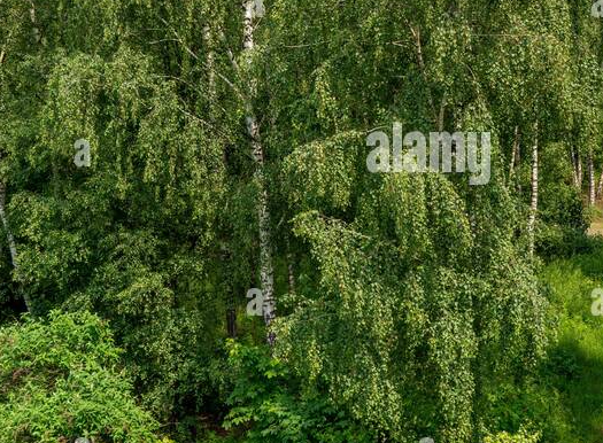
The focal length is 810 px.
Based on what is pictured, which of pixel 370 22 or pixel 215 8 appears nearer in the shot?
pixel 370 22

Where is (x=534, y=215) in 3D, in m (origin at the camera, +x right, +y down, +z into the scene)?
(6.04, -0.16, 20.22)

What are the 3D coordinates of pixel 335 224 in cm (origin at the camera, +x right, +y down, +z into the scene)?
(59, 4, 1305)

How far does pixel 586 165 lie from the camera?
1235 inches

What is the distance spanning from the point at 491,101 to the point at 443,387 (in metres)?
4.68

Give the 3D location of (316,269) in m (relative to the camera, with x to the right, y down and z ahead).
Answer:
(0.33, 0.89, 15.38)

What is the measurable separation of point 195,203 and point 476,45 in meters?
7.45

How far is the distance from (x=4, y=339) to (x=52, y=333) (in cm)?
129

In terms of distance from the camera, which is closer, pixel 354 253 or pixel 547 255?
pixel 354 253

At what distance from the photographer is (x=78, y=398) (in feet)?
54.2

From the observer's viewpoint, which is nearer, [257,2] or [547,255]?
[257,2]

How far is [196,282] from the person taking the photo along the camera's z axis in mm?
19004

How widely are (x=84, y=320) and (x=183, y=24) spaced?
6.63 metres

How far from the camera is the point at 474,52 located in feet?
41.0

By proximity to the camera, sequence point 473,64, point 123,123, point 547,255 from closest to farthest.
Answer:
point 473,64 < point 123,123 < point 547,255

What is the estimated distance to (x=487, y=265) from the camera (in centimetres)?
1300

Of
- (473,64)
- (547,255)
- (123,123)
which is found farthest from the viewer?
(547,255)

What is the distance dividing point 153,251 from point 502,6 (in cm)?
971

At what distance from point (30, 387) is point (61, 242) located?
10.4ft

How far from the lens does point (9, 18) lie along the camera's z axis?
70.5 feet

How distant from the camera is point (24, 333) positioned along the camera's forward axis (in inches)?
703

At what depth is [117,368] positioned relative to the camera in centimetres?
1848

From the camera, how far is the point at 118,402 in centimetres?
1667
